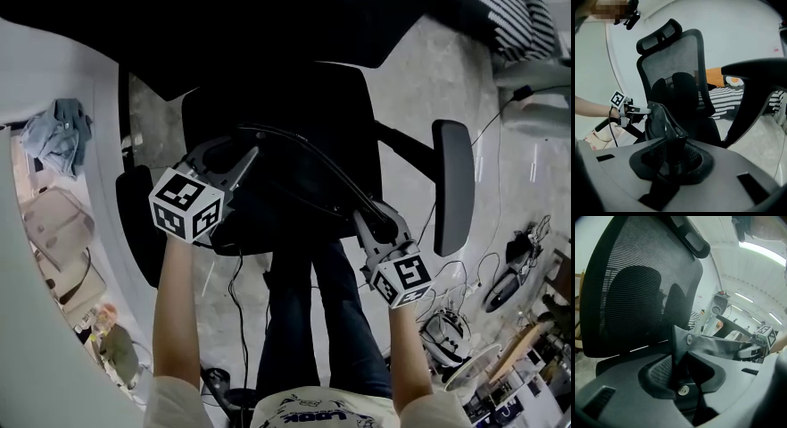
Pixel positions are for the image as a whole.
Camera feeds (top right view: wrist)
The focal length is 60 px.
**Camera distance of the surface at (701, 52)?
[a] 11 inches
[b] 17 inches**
a

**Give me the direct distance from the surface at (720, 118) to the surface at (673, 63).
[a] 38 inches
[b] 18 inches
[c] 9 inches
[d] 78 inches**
a

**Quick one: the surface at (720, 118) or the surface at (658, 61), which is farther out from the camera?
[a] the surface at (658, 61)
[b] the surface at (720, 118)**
b

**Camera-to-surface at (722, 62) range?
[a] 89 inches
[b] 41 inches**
b

